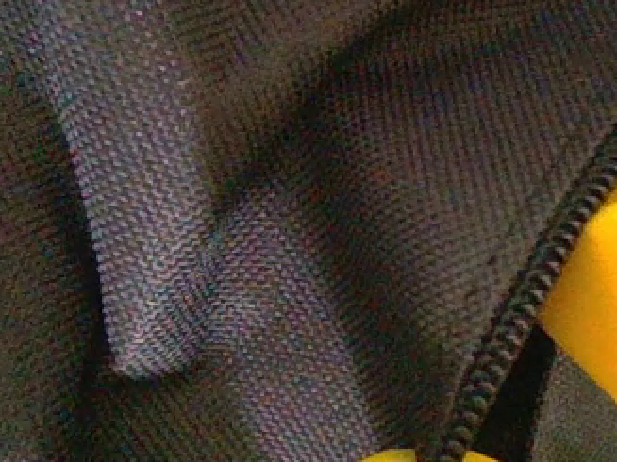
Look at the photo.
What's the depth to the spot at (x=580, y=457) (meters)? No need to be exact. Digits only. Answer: 0.11
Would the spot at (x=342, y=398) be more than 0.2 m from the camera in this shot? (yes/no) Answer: no
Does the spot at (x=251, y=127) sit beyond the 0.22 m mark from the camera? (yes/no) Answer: no
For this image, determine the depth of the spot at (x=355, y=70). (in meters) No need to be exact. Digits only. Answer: 0.10
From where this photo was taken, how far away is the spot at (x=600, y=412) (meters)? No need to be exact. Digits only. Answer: 0.11
